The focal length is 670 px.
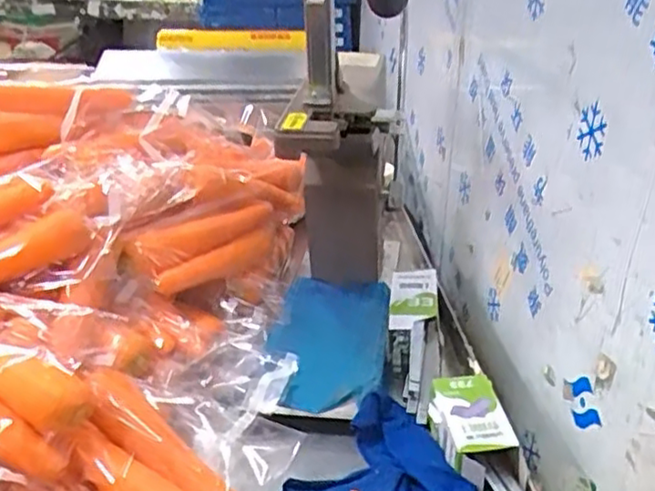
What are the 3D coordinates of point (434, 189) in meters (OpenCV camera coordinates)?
(0.183, -0.097, 1.139)

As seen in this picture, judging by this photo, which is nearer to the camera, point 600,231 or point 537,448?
point 600,231

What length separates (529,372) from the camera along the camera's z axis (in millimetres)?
732

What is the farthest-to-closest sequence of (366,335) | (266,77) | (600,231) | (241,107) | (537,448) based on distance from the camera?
(266,77), (241,107), (366,335), (537,448), (600,231)

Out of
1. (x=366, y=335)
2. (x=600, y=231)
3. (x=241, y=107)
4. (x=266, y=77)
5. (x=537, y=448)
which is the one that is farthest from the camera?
(x=266, y=77)

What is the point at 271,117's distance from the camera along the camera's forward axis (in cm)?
117.6

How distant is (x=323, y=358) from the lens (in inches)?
30.79

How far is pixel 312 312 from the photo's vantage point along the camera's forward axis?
2.831 feet

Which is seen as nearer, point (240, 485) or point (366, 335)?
point (240, 485)

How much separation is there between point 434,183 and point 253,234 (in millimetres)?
383

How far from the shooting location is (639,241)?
518 mm

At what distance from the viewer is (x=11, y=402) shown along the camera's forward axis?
583 mm

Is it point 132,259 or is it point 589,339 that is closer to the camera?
point 589,339

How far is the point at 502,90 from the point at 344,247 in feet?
0.948

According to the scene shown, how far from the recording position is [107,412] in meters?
0.604

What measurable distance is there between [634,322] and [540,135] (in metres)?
0.366

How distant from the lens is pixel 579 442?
62.4 cm

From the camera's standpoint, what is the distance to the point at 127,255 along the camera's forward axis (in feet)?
2.521

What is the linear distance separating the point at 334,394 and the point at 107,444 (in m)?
0.231

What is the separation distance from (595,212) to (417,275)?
311 mm

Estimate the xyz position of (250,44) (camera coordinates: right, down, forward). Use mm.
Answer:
(-169, -449, 1515)

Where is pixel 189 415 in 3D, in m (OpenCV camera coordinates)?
(-0.132, 0.164, 0.669)

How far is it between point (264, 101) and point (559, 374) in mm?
744
